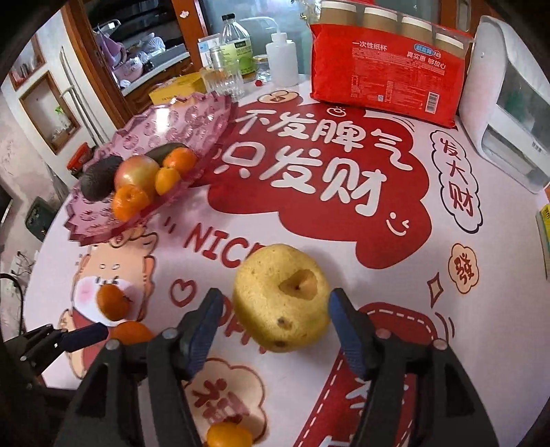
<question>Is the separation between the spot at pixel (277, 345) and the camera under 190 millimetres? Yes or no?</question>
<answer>yes</answer>
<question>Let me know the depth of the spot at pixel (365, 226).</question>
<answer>191 millimetres</answer>
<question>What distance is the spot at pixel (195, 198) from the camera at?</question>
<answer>237 millimetres</answer>
